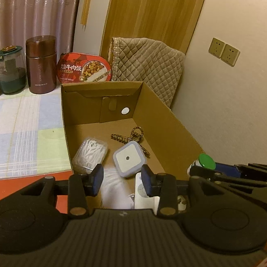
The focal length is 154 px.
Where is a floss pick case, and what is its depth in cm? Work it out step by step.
Position in the image: (90, 156)
Endpoints: (77, 149), (102, 163)
Span in the image = √((102 - 77)² + (163 - 149)²) = 29 px
Actual span ≈ 6.0 cm
Depth = focal length × actual span / span in the image = 154 × 6.0 / 29 = 31.9 cm
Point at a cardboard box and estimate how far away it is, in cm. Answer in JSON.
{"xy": [168, 127], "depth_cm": 32.8}
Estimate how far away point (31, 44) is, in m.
0.362
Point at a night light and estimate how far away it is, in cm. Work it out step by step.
Position in the image: (127, 161)
Endpoints: (116, 168), (142, 151)
Span in the image = √((142 - 116)² + (168 - 151)²) = 31 px
Actual span ≈ 6.6 cm
Depth = focal length × actual span / span in the image = 154 × 6.6 / 31 = 32.8 cm
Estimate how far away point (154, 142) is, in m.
0.387
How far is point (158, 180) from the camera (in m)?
0.103
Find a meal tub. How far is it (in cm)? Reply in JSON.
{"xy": [85, 69], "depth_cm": 50.4}
